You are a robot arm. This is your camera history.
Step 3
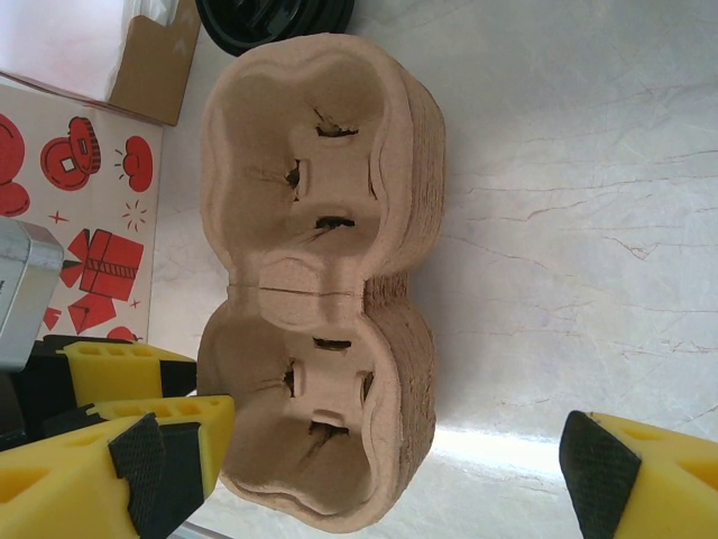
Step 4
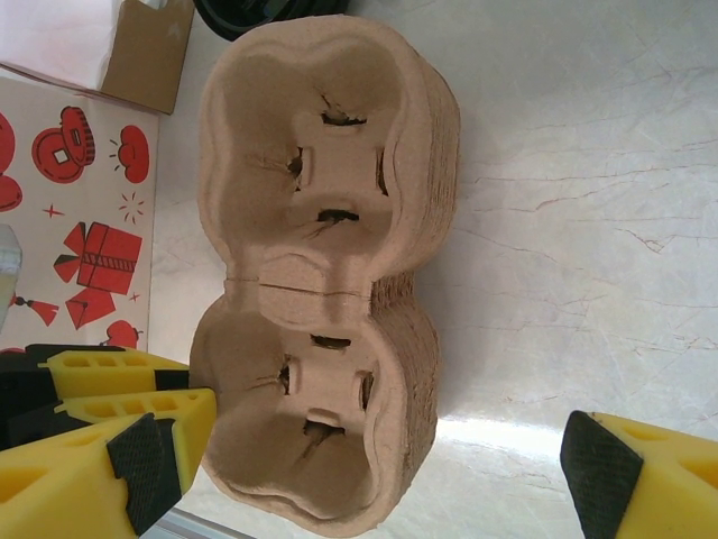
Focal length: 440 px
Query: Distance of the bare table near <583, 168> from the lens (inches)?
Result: 8.5 inches
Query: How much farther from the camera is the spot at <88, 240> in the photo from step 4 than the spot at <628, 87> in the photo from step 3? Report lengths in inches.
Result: 3.6 inches
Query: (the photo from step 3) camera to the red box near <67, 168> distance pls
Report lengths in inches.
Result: 11.5 inches
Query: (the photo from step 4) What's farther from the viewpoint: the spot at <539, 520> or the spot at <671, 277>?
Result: The spot at <539, 520>
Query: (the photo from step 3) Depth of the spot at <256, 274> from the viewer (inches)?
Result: 8.2 inches
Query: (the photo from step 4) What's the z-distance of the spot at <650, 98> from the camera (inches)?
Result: 8.0 inches
